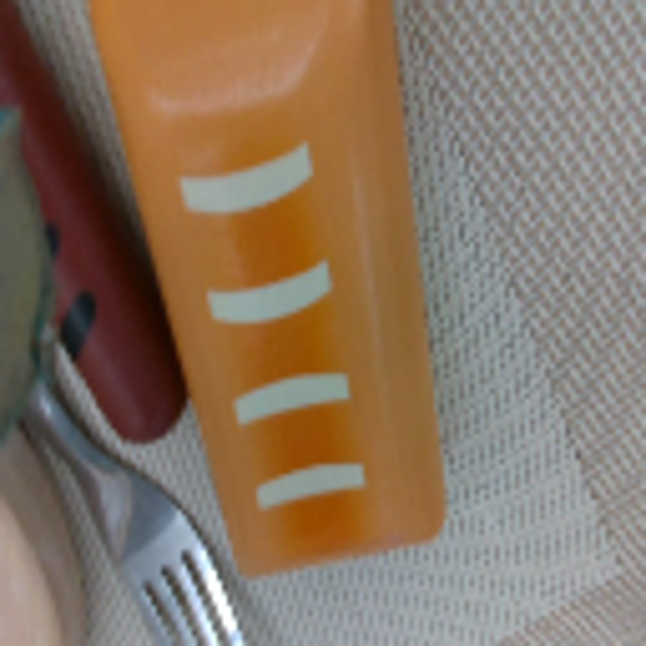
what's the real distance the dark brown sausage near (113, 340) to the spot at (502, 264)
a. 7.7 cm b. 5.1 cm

a. 7.7 cm

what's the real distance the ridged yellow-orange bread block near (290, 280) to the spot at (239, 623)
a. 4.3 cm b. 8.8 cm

b. 8.8 cm

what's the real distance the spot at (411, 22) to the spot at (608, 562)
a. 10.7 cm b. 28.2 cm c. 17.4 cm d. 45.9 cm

a. 10.7 cm

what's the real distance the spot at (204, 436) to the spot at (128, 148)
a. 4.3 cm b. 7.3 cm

a. 4.3 cm

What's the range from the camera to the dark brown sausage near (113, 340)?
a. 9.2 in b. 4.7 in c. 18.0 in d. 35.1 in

b. 4.7 in

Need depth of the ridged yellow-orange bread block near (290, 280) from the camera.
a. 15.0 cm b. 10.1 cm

b. 10.1 cm

